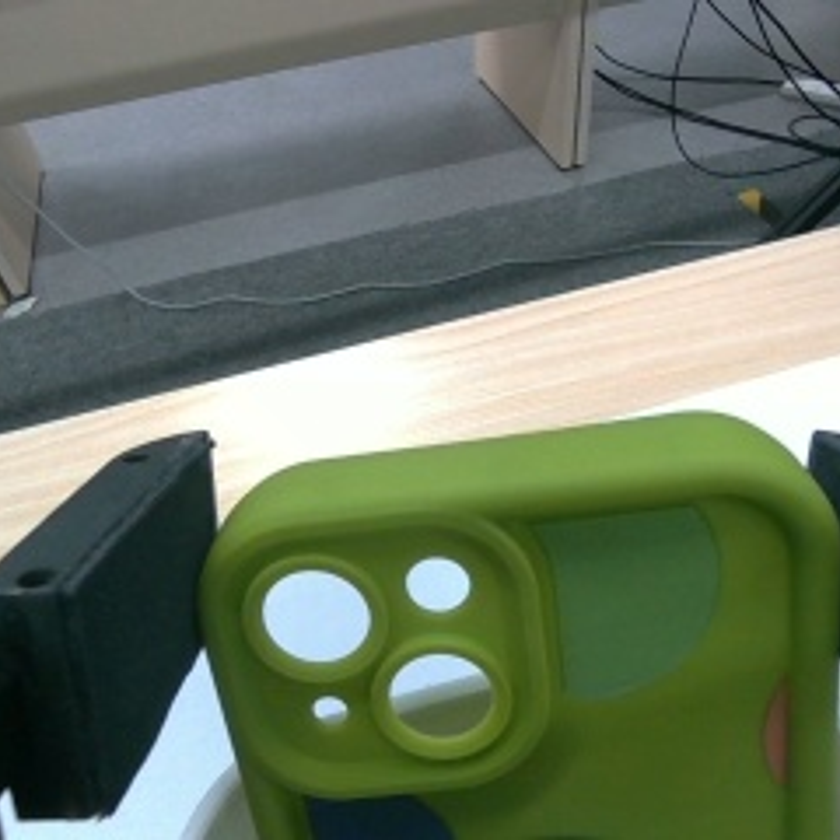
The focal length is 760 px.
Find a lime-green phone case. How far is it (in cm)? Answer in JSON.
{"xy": [589, 568], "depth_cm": 8.3}
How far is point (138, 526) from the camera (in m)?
0.075
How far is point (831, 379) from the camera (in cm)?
29.4
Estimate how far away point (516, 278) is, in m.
1.423
